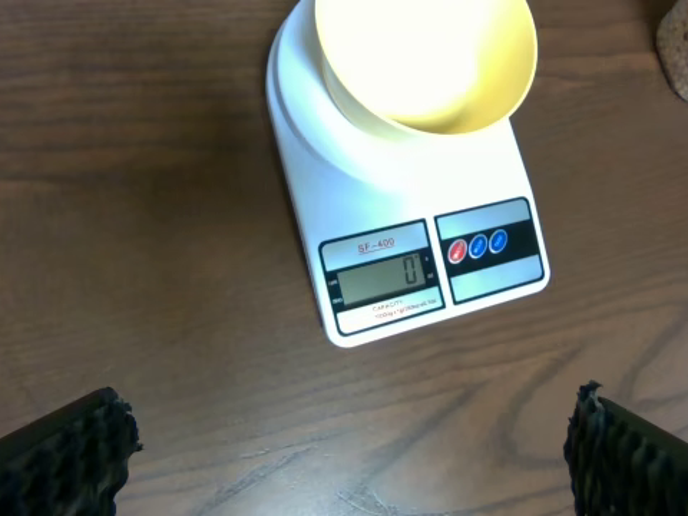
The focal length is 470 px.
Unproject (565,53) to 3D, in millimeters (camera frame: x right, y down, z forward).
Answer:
(170, -156, 350)

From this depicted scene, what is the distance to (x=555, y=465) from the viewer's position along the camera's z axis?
0.292m

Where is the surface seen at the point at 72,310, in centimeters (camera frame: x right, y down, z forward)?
(-14.6, 2.8, 25.2)

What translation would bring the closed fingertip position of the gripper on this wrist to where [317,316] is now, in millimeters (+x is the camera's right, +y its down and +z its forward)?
(-17, 1, 183)

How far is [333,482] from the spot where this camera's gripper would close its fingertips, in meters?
0.193

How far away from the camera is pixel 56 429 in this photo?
0.251ft

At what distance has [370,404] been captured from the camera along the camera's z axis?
27.5 cm

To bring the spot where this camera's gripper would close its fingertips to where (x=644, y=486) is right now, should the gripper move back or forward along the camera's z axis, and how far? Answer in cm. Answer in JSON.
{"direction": "back", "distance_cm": 2.1}

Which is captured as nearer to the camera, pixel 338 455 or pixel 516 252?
pixel 338 455

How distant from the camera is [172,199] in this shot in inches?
10.73

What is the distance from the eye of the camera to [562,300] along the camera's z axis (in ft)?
1.028

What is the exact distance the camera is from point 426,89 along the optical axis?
0.887ft

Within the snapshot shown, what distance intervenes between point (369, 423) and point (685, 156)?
1.056 feet

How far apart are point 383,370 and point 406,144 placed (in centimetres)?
13.3

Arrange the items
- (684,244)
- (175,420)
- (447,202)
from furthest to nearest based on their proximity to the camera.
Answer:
1. (684,244)
2. (447,202)
3. (175,420)

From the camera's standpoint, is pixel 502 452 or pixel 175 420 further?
pixel 502 452

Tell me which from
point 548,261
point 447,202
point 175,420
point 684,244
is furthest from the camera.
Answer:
point 684,244

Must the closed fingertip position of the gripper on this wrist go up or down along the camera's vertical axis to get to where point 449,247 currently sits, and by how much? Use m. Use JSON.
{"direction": "up", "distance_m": 0.040}

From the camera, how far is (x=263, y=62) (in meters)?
0.299

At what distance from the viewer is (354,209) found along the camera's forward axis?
26.9 cm

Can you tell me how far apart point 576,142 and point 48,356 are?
0.366m

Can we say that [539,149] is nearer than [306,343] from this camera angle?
No

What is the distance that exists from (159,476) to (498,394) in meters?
0.202

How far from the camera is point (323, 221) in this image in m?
0.265

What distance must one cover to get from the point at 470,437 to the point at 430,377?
0.045 meters

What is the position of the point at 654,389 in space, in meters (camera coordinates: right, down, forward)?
(0.216, 0.091, 0.316)
